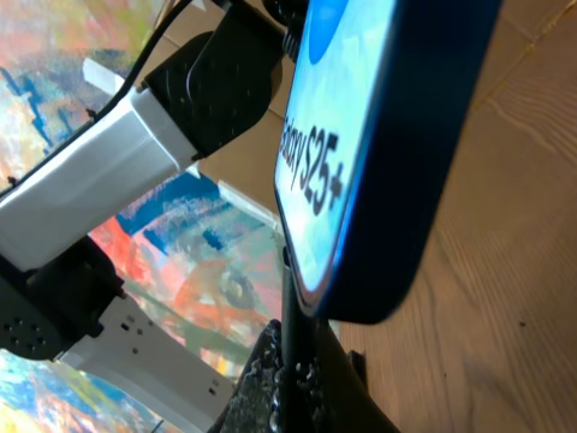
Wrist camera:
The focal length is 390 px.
- depth of the phone at x=392, y=156: 0.045 metres
- shallower of point x=125, y=53 and point x=85, y=253: point x=85, y=253
- how much farther point x=21, y=113 is than point x=573, y=310: 0.502 metres
- distance camera to point x=279, y=288: 1.037 metres
- estimated depth of point x=576, y=84: 0.529 metres
- depth to point x=47, y=322: 0.299 metres
- distance between the phone at x=392, y=156 and point x=125, y=53: 0.888 metres
